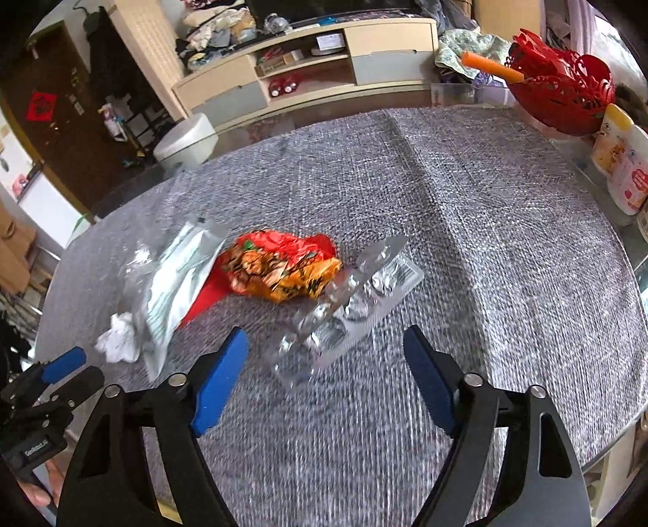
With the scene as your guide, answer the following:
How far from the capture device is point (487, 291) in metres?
0.13

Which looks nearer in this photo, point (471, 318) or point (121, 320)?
point (471, 318)

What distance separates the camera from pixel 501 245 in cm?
14.7

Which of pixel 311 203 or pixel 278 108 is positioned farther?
pixel 278 108

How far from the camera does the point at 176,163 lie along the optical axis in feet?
1.21

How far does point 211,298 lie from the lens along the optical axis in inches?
6.91

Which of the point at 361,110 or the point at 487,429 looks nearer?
the point at 487,429

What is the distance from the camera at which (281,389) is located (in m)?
0.14

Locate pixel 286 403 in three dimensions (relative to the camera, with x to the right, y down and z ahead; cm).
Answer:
(-2.2, 8.0, 13.1)

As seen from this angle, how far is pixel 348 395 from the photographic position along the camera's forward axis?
126 mm

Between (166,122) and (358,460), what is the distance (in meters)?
2.20

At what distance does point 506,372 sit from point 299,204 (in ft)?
0.66

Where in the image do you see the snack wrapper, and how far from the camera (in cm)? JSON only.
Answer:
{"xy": [279, 270], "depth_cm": 13.8}

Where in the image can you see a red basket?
(562,93)

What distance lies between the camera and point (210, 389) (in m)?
0.07

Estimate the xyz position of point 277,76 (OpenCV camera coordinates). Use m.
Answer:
(-0.275, -1.125, 1.145)

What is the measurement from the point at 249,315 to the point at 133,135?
7.415 feet

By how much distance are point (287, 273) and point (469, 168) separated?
0.19 metres

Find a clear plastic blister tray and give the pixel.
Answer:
(349, 308)

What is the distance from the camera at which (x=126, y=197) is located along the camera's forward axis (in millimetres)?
377
